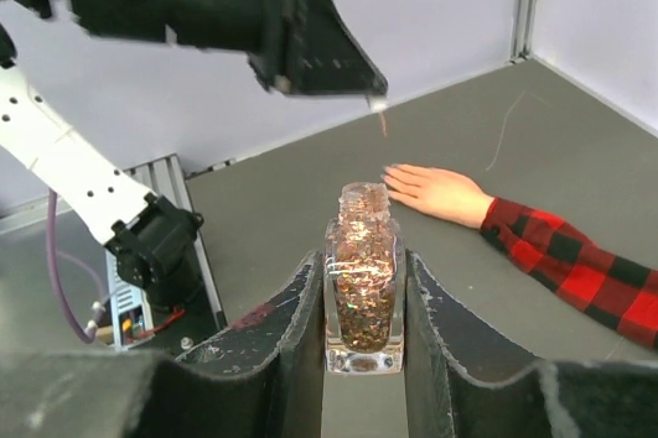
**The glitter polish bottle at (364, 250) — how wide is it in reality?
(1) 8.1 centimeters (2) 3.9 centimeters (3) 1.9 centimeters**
3

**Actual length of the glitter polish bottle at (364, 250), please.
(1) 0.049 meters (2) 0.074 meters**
1

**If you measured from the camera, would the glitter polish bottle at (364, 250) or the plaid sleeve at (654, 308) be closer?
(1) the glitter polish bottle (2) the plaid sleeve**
1

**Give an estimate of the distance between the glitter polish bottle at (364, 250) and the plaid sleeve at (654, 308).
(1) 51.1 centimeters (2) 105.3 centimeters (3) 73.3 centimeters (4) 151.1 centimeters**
1

